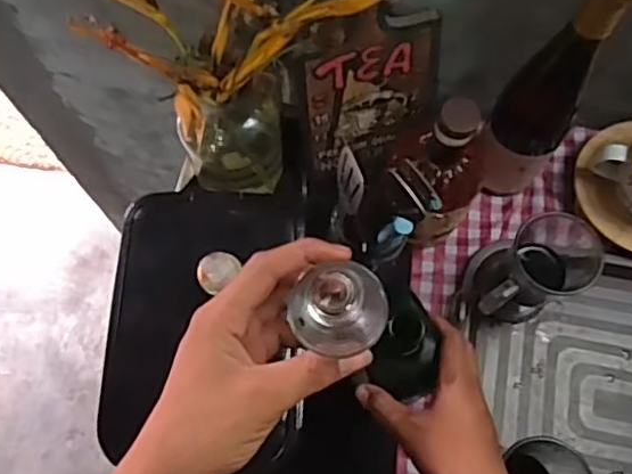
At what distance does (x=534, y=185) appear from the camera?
2.449 ft

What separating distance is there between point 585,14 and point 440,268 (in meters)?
0.31

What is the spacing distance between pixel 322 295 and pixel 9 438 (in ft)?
3.81

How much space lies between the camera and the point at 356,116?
26.70 inches

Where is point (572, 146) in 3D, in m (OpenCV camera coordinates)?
(0.290, -0.104, 0.763)

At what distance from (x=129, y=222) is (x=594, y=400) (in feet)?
1.61

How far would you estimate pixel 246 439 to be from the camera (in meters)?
0.32

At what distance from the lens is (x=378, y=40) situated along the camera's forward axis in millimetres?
600

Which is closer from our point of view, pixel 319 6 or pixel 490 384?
pixel 319 6

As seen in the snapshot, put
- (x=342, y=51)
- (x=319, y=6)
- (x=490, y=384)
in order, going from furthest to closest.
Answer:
(x=490, y=384) → (x=342, y=51) → (x=319, y=6)

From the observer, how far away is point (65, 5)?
0.64 meters

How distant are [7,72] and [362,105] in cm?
45.7

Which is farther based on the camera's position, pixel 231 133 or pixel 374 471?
pixel 374 471

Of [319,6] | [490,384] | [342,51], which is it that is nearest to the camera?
[319,6]

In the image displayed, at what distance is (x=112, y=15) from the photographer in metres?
0.66

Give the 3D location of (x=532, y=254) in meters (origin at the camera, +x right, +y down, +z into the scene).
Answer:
(0.212, 0.016, 0.662)

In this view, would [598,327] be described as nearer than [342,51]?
No

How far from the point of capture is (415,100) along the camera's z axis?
68.0 cm

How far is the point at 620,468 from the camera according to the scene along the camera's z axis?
0.66 metres

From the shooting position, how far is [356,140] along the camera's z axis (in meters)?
0.71

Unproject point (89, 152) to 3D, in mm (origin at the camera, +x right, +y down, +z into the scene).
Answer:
(-347, -130, 982)

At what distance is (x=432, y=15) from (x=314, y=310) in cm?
35.6

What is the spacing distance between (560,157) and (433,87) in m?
0.17
